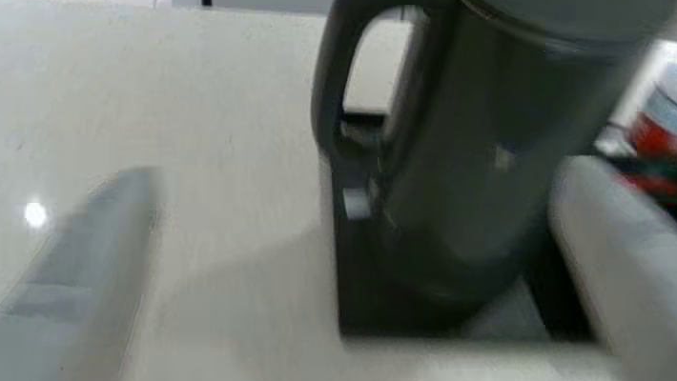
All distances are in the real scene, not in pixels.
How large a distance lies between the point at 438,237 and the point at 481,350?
97 mm

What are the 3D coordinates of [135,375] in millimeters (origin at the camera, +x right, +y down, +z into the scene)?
(-143, 131, 429)

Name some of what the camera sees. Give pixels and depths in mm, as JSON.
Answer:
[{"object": "kettle", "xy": [511, 116], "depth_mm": 375}]

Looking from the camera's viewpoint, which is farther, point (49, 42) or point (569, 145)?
point (49, 42)

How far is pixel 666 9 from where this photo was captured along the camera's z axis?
351 millimetres

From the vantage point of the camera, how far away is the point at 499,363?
1.562 ft

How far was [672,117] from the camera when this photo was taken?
527 millimetres

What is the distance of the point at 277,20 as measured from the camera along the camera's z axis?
29.35 inches

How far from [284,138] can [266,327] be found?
0.689 feet

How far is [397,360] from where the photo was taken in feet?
1.53

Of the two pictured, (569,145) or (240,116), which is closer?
(569,145)

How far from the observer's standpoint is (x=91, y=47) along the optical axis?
677 millimetres

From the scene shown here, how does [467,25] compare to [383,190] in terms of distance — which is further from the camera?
[383,190]

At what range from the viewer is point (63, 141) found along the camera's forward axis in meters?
0.57

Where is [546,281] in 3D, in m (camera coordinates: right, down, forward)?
(0.174, 0.076, 0.528)

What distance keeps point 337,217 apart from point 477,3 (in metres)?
0.24

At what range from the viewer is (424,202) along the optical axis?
44.9cm

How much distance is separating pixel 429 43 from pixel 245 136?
27.2 centimetres
